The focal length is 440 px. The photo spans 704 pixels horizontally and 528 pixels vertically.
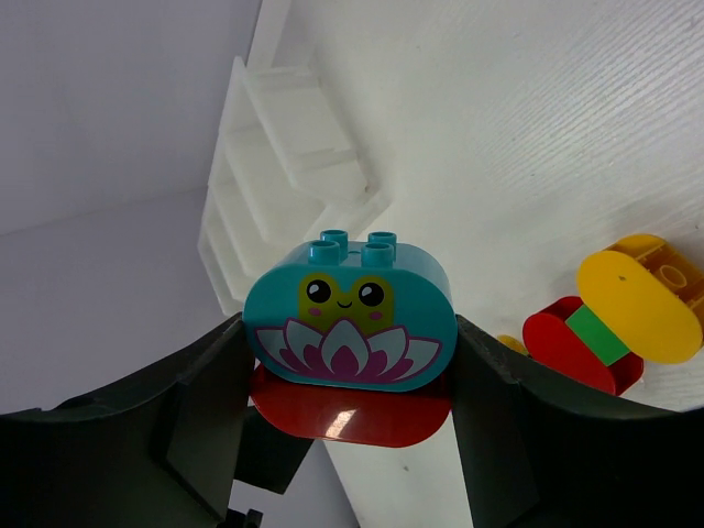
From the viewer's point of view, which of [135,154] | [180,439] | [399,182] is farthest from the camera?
[135,154]

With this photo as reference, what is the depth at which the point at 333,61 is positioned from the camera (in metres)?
0.41

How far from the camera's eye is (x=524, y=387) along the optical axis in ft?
0.27

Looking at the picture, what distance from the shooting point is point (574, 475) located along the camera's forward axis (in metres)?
0.06

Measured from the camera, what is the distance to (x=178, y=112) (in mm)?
656

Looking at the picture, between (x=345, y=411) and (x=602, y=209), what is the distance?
0.19 m

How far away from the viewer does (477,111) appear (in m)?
0.29

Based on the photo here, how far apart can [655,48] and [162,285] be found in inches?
31.78

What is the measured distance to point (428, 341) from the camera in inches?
4.79

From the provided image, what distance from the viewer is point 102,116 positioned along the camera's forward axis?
59.3cm

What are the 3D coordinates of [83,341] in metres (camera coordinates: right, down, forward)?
(-0.458, 0.137, 0.741)

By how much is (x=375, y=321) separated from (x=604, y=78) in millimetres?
188

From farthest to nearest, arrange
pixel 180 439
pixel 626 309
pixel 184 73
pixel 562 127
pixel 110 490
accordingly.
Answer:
1. pixel 184 73
2. pixel 562 127
3. pixel 626 309
4. pixel 180 439
5. pixel 110 490

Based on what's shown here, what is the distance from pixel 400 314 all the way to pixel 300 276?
3.0cm

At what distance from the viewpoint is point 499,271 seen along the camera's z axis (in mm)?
313

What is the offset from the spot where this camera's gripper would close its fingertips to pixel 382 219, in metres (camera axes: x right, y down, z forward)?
(0.033, -0.062, 0.270)

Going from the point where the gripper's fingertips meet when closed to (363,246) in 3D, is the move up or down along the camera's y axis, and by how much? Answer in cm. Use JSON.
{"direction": "up", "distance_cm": 2.5}

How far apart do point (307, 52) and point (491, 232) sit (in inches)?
10.75

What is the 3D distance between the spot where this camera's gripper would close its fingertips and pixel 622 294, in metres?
0.15

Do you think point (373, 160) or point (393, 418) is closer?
point (393, 418)

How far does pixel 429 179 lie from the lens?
34.6 centimetres

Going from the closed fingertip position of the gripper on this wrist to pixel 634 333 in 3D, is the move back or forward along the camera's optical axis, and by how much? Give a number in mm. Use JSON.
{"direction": "forward", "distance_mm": 61}

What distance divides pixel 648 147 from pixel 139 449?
0.799 ft

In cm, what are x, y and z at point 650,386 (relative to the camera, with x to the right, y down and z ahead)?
(17.2, 7.1, 24.4)

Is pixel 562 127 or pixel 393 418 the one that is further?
pixel 562 127

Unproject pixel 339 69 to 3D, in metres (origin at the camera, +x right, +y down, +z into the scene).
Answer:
(-0.008, -0.179, 0.402)
